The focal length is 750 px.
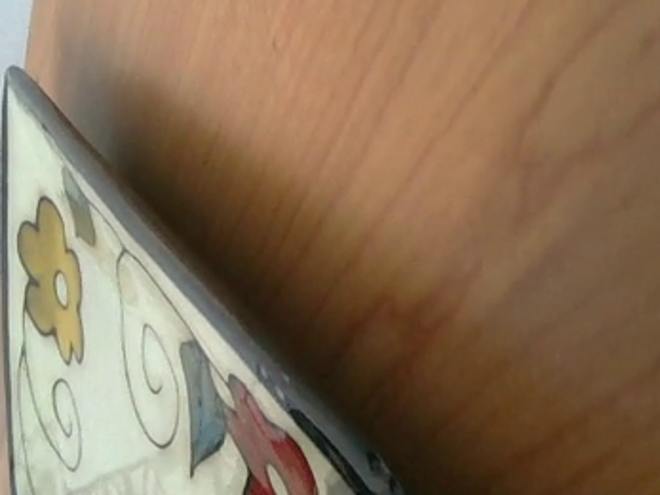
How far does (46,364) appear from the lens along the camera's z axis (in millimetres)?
223

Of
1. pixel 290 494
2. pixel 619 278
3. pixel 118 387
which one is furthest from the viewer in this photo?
pixel 118 387

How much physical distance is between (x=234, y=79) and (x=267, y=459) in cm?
6.9

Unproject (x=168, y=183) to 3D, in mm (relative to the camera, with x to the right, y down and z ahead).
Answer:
(-36, -14, 174)

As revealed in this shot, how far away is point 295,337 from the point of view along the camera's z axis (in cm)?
12.9

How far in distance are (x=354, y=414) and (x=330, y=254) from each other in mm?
25

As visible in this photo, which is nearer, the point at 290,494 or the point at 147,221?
the point at 290,494

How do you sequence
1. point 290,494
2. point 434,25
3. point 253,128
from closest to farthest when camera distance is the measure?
point 434,25 < point 290,494 < point 253,128

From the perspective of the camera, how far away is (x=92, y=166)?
0.537 feet

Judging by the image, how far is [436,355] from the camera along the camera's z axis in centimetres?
9.7

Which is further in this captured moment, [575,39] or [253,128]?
[253,128]

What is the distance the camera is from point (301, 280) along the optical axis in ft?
0.411

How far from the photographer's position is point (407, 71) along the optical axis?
97 millimetres

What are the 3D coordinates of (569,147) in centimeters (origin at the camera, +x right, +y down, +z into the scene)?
(2.5, -1.0, 7.6)

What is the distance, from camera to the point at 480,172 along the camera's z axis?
0.087 meters

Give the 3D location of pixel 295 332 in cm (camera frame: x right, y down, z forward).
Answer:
(-0.6, 1.5, 12.9)

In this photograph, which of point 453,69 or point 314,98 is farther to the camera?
point 314,98

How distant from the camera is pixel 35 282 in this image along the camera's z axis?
0.220 metres

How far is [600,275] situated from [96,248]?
0.424 ft

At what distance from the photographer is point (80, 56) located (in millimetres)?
226

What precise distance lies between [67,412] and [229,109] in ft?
0.374
